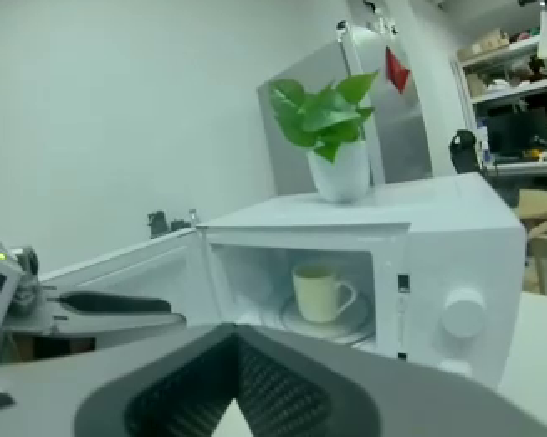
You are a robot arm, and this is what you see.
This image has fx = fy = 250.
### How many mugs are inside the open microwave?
There is one mug inside the microwave.

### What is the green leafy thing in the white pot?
It is a potted plant.

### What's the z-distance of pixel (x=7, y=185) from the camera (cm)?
Roughly 66.9 centimeters.

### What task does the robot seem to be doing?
Putting a mug in or taking it out of a microwave

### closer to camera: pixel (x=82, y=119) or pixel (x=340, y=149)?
Pixel (x=340, y=149).

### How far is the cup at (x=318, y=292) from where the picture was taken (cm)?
Roughly 41.2 centimeters.

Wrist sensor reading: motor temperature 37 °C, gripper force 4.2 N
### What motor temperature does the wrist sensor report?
The motor temperature is 37 °C.

